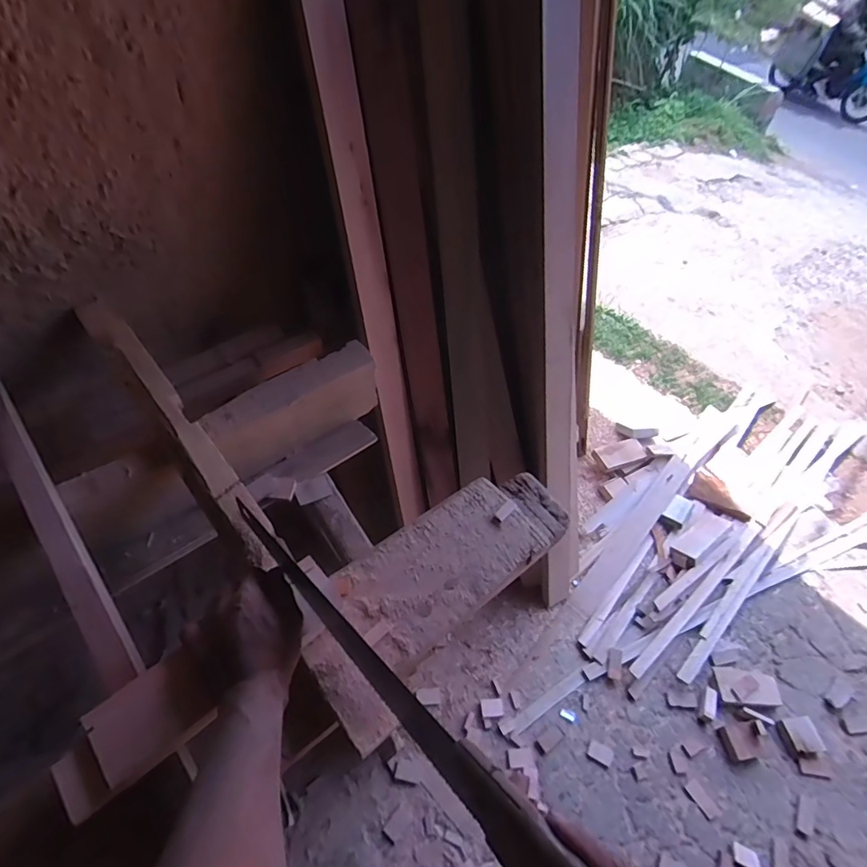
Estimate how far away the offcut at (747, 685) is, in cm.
121.7
